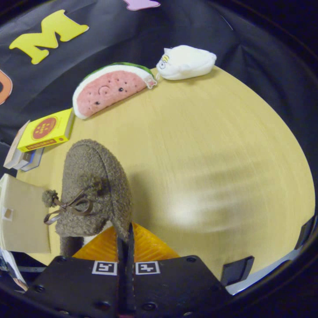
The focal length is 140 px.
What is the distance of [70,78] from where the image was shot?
0.514m

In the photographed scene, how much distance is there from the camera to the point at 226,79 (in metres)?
0.355

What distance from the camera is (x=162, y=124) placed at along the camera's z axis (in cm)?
34.2

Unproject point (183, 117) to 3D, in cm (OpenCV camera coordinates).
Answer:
(6.3, -11.3, 33.1)

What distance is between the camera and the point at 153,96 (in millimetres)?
409

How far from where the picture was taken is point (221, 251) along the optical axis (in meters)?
0.176

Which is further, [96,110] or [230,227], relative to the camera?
[96,110]

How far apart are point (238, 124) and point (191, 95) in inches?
6.47

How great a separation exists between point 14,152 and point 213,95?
0.827m

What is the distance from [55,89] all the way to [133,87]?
20.97 inches

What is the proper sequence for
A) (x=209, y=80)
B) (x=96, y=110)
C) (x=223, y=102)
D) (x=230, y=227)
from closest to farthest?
(x=230, y=227) < (x=223, y=102) < (x=209, y=80) < (x=96, y=110)

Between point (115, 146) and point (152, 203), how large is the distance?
0.196 metres

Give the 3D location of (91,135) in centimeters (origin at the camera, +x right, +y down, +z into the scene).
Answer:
(-21.5, -8.8, 41.6)

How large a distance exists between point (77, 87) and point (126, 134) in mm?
279

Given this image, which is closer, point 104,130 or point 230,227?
point 230,227

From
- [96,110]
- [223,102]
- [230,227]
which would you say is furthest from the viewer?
[96,110]

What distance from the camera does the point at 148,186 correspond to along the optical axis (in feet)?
0.919

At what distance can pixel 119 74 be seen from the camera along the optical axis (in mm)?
349

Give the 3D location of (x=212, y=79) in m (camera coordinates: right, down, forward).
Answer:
(0.192, -0.294, 0.371)

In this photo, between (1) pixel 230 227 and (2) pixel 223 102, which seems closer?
(1) pixel 230 227

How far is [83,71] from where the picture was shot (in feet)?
1.667

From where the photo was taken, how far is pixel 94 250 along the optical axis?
3.05 inches

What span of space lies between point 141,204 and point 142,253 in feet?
0.613
